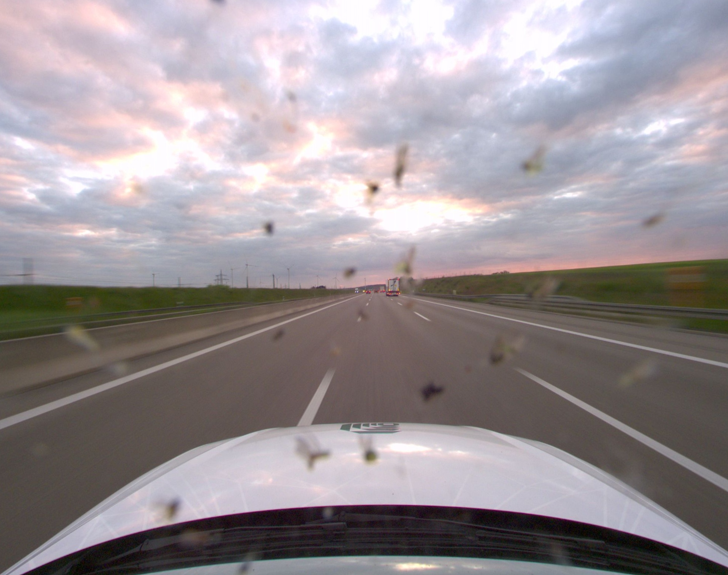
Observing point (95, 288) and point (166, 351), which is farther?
point (95, 288)

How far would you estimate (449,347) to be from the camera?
9197mm

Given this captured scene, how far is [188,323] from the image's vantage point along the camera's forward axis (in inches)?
438

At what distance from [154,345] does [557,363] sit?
9.43m

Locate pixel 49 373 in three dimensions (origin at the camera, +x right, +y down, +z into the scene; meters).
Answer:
(-5.44, 1.47, 6.24)

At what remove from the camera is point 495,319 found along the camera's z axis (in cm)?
1717

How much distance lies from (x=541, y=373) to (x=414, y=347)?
3597mm

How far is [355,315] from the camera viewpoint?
71.8ft

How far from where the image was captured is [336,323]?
16828 millimetres

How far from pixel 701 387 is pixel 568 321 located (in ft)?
35.8

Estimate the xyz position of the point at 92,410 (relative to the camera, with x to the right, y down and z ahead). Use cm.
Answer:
(-354, 159, 471)

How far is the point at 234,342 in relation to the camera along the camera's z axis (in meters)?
11.0

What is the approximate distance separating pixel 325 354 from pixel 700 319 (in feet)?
41.8

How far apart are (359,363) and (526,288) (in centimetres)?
2976

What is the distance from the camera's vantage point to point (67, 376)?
652 centimetres

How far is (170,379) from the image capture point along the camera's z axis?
6.37 m

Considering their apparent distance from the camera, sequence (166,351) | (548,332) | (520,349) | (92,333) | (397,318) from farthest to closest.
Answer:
(397,318) > (548,332) > (166,351) > (520,349) > (92,333)

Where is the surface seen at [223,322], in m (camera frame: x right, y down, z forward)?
(-5.33, 1.32, 13.71)

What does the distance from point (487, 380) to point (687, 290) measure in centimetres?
1634

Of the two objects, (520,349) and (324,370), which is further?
(520,349)

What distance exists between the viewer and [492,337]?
10.9m

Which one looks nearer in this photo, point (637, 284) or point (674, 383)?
point (674, 383)

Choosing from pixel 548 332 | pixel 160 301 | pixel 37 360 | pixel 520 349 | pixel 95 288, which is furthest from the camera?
pixel 160 301
